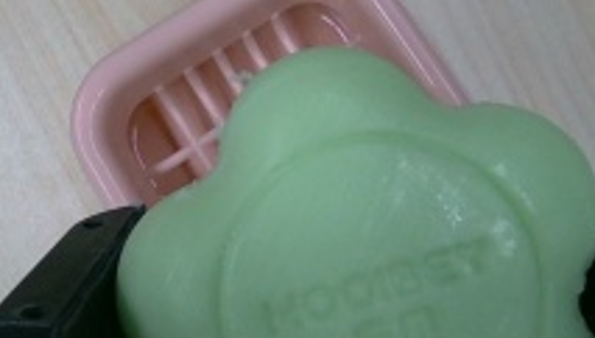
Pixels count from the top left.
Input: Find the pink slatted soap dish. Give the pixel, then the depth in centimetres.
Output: <152, 104>, 15.4 centimetres
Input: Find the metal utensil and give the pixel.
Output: metal utensil not found
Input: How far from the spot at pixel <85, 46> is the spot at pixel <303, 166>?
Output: approximately 13.1 centimetres
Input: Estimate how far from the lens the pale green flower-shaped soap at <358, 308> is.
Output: approximately 6.8 centimetres
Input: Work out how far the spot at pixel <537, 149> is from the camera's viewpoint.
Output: approximately 7.4 centimetres
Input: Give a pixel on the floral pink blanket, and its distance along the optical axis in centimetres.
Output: no floral pink blanket in view
